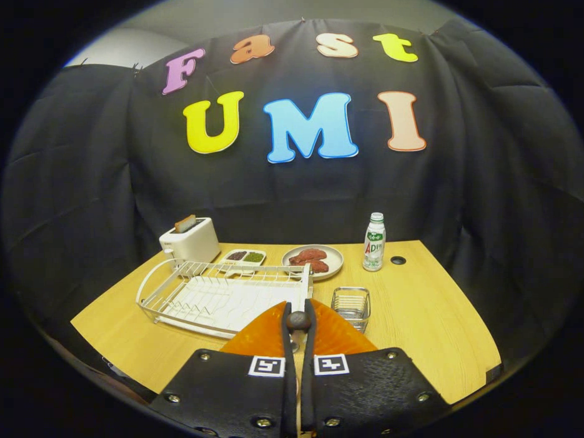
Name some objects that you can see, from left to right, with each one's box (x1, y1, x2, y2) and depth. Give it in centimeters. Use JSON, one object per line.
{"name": "white dish rack", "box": [136, 259, 313, 339], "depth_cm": 48.4}
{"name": "white toaster", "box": [159, 217, 220, 263], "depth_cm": 64.3}
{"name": "bread slice", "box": [175, 214, 196, 233], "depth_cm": 62.3}
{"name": "yellow letter", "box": [182, 91, 244, 154], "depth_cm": 75.0}
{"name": "blue letter", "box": [263, 92, 359, 163], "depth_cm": 66.8}
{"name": "white plate", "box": [282, 244, 344, 281], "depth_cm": 66.9}
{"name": "metal wire basket", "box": [332, 287, 371, 333], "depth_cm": 44.8}
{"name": "white plastic bottle", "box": [363, 212, 385, 271], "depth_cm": 54.8}
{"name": "pink letter", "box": [377, 91, 427, 152], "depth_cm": 65.2}

